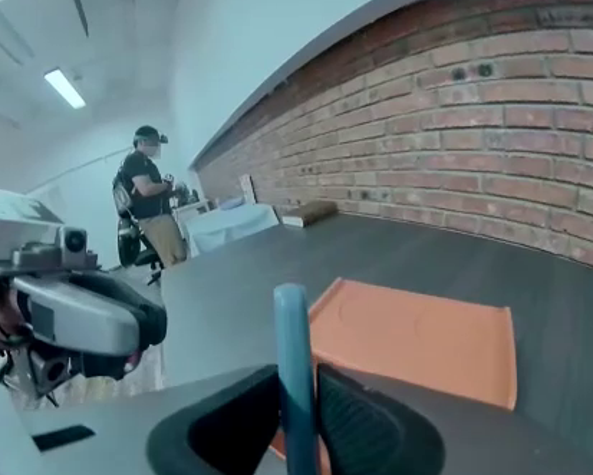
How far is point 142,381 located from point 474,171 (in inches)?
78.38

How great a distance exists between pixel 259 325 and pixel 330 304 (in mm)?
167

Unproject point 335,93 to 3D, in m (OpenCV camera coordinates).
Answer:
(0.146, -0.553, 0.756)

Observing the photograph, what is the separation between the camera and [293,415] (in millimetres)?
83

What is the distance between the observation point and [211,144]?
213.3 cm

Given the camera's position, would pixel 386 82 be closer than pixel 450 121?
No

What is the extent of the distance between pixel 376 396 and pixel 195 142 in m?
2.939

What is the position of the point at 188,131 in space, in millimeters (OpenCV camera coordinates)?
(-1385, -1402, 2544)

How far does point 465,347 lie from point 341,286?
189 mm

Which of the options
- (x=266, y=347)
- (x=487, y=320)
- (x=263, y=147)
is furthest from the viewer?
(x=263, y=147)

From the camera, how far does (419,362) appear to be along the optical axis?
17.6 cm

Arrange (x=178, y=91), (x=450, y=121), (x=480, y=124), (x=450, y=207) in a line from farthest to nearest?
1. (x=178, y=91)
2. (x=450, y=207)
3. (x=450, y=121)
4. (x=480, y=124)

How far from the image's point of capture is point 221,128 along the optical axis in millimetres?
1591

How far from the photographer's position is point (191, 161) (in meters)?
2.972

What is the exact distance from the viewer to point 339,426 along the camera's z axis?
0.232 feet

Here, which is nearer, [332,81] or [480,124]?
[480,124]

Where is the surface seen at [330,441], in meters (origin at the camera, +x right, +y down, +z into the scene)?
(0.016, 0.092, 0.073)

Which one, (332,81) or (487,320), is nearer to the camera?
(487,320)

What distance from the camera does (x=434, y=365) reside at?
168 mm

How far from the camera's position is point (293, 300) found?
0.322 ft

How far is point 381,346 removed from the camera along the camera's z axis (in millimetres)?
208

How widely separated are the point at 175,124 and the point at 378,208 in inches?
153.08

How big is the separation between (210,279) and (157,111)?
163.04 inches
